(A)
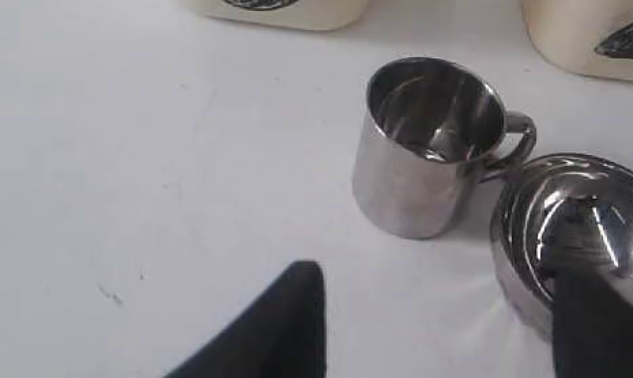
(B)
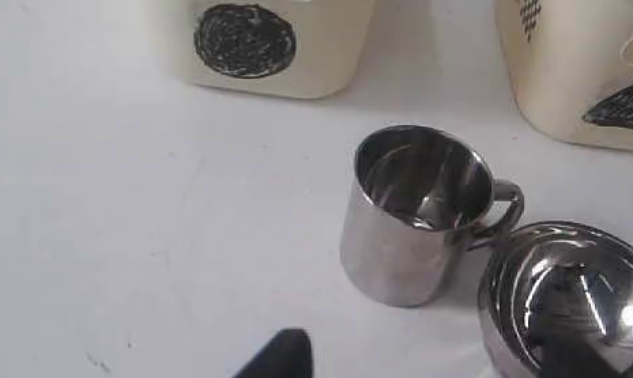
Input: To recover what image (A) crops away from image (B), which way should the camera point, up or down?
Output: up
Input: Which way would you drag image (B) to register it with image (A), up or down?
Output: up
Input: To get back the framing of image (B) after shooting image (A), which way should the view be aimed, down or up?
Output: up
